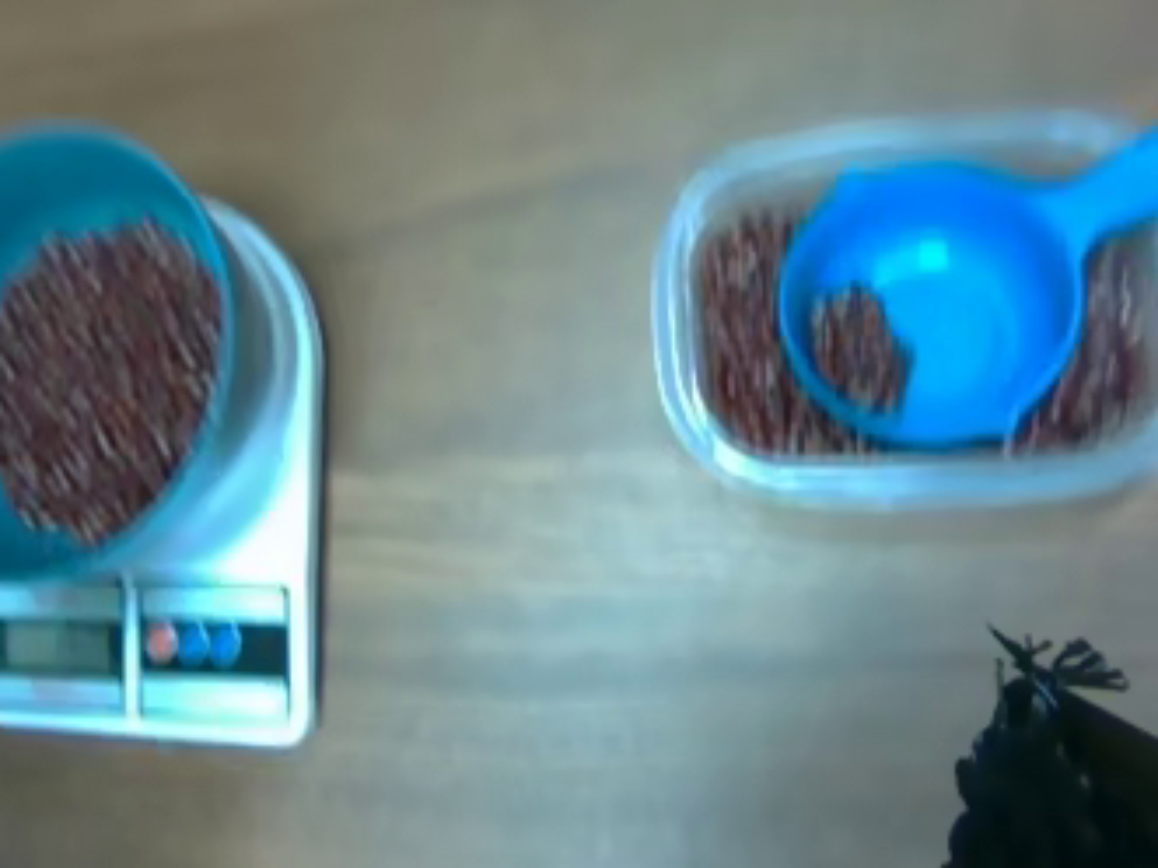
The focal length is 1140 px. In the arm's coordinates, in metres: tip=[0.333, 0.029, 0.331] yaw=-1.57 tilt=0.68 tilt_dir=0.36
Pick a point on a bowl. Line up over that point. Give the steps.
Bowl: pixel (61, 180)
Spot straight below the gripper: (694, 589)
Gap right in the picture ≈ -0.235 m
Gap up in the picture ≈ 0.157 m
Picture right, in the arm's axes = (cos(yaw), sin(yaw)) = (cos(-1.57), sin(-1.57)) = (0.001, -1.000)
Picture up, in the arm's axes = (-sin(yaw), cos(yaw)) = (1.000, 0.001)
Move = gap right * picture right + gap up * picture up = -0.235 * (0.001, -1.000) + 0.157 * (1.000, 0.001) = (0.157, 0.235) m
Goal = tip + move = (0.333, 0.029) + (0.157, 0.235) = (0.490, 0.264) m
Length of the move = sqrt(0.157^2 + 0.235^2) = 0.283 m
Lined up already (within 0.02 m)? 0.283 >= 0.02, so no
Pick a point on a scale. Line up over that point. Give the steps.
Scale: pixel (159, 652)
Spot straight below the gripper: (694, 589)
Gap right in the picture ≈ -0.212 m
Gap up in the picture ≈ -0.027 m
Picture right, in the arm's axes = (cos(yaw), sin(yaw)) = (cos(-1.57), sin(-1.57)) = (0.001, -1.000)
Picture up, in the arm's axes = (-sin(yaw), cos(yaw)) = (1.000, 0.001)
Move = gap right * picture right + gap up * picture up = -0.212 * (0.001, -1.000) + (-0.027) * (1.000, 0.001) = (-0.027, 0.212) m
Goal = tip + move = (0.333, 0.029) + (-0.027, 0.212) = (0.306, 0.241) m
Length of the move = sqrt((-0.027)^2 + 0.212^2) = 0.214 m
Lined up already (within 0.02 m)? 0.214 >= 0.02, so no
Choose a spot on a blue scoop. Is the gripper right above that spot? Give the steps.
Blue scoop: pixel (960, 236)
Spot straight below the gripper: (694, 589)
Gap right in the picture ≈ 0.094 m
Gap up in the picture ≈ 0.118 m
Picture right, in the arm's axes = (cos(yaw), sin(yaw)) = (cos(-1.57), sin(-1.57)) = (0.001, -1.000)
Picture up, in the arm's axes = (-sin(yaw), cos(yaw)) = (1.000, 0.001)
Move = gap right * picture right + gap up * picture up = 0.094 * (0.001, -1.000) + 0.118 * (1.000, 0.001) = (0.118, -0.094) m
Goal = tip + move = (0.333, 0.029) + (0.118, -0.094) = (0.451, -0.065) m
Length of the move = sqrt(0.118^2 + (-0.094)^2) = 0.151 m
Lined up (within 0.02 m)? 0.151 >= 0.02, so no
